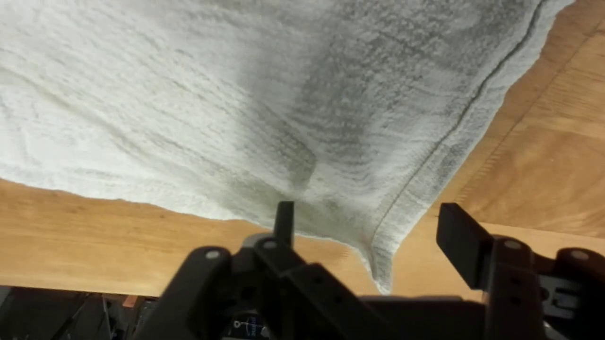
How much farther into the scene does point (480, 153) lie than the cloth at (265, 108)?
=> The camera's distance to point (480, 153) is greater than its distance to the cloth at (265, 108) by 2.9 centimetres.
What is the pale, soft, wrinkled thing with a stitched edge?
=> It looks like a white or light grey cloth, perhaps a towel.
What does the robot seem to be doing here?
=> Possibly handling or folding a cloth
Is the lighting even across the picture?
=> No, the left side is brighter and there are soft shadows toward the middle and right.
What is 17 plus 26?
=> 43
